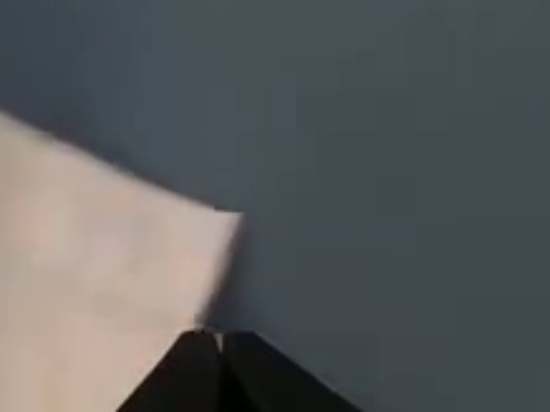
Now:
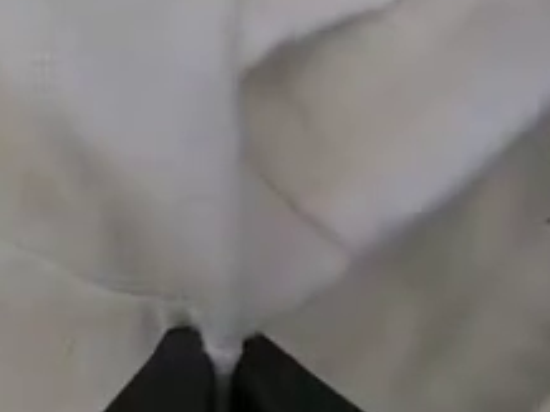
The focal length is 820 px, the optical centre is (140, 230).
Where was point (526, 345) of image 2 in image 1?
out of view
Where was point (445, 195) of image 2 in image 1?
out of view
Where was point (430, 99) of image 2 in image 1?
out of view
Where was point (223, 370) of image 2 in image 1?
on the gripper
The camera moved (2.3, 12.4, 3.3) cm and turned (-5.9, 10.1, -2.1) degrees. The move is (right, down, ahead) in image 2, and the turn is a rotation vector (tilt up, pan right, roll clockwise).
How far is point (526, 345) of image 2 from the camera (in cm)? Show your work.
In image 1: out of view, so can't triangulate
Depth ≈ 14.8 cm
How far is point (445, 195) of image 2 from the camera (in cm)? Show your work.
In image 1: out of view, so can't triangulate
Depth ≈ 13.9 cm
